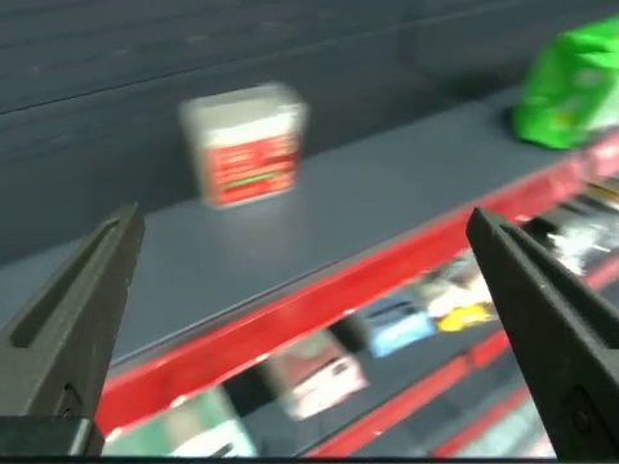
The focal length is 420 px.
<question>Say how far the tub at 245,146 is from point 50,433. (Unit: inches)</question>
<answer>12 inches.</answer>
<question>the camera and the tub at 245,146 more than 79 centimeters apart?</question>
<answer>No.</answer>
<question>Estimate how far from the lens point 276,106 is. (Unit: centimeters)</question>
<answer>37 centimeters.</answer>
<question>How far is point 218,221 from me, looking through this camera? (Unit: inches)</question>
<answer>15 inches.</answer>
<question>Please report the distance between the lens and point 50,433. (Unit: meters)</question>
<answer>0.06 meters.</answer>
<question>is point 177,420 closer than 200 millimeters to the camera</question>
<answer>No.</answer>
